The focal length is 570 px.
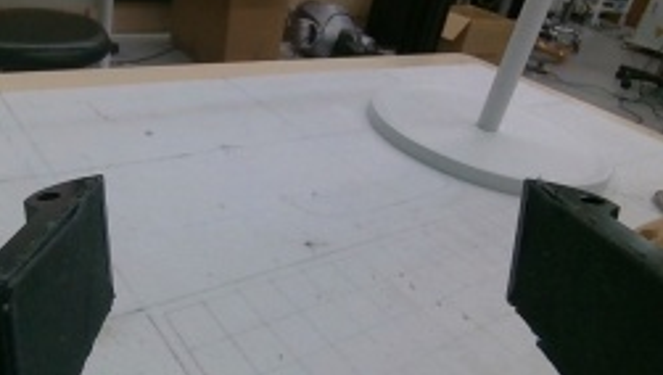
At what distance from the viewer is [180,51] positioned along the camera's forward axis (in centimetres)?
246.5

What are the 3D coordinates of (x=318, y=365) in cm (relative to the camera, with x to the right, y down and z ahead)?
(-0.6, 7.5, 24.1)

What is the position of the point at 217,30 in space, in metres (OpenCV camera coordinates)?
(-0.451, -0.622, 2.219)

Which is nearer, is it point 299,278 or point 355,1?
point 299,278

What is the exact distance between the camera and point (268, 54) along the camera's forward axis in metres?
2.356

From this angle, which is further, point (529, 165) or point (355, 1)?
point (355, 1)

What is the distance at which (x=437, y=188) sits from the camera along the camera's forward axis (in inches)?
16.50

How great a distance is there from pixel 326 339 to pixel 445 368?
5.3 centimetres

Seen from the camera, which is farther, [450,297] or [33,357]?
[450,297]

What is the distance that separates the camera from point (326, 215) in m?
0.351

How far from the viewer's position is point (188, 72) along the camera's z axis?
519mm

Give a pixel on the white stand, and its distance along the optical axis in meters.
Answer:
(492, 133), 0.514 meters

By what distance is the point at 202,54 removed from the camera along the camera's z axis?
2343 mm

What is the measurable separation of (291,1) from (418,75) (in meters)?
2.372

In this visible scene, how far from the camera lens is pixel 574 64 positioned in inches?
147.33

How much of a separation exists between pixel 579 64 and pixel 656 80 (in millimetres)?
441

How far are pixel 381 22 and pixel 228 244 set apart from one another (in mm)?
3053

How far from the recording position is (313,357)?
0.803 ft
